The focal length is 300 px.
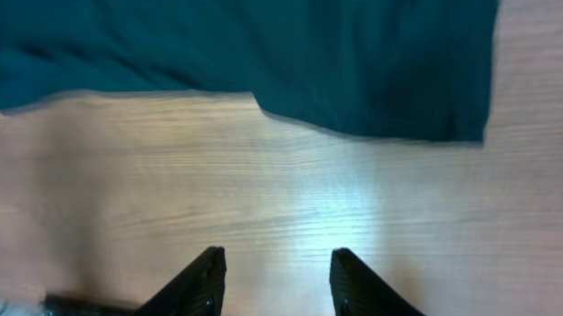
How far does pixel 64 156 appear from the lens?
42.4cm

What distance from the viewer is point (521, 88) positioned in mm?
235

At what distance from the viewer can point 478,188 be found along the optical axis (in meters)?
0.27

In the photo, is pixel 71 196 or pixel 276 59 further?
pixel 71 196

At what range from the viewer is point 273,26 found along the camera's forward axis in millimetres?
272

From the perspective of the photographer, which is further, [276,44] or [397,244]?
[397,244]

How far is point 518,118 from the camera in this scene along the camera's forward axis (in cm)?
24.4

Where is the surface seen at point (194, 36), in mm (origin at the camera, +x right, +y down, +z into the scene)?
(-89, -125, 298)

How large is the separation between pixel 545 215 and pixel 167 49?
1.308ft

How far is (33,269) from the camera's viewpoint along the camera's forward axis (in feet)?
1.88

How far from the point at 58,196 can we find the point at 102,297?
208mm

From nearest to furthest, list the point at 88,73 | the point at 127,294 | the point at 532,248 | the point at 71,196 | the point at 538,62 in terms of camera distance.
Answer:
the point at 538,62 < the point at 532,248 < the point at 88,73 < the point at 71,196 < the point at 127,294

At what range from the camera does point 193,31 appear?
0.30 m

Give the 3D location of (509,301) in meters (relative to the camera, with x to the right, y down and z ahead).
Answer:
(0.235, 0.148, 0.305)

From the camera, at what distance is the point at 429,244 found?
307mm

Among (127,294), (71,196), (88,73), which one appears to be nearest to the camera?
(88,73)

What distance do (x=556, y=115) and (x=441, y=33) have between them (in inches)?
4.39

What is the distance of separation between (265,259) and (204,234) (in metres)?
0.09

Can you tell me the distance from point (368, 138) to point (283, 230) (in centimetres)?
15.1

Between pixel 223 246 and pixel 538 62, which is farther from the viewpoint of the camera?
pixel 223 246

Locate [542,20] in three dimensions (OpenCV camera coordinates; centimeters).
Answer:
(19.1, -10.1, 21.7)

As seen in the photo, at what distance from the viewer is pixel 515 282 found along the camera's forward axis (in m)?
0.29

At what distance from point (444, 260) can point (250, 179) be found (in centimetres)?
22.5
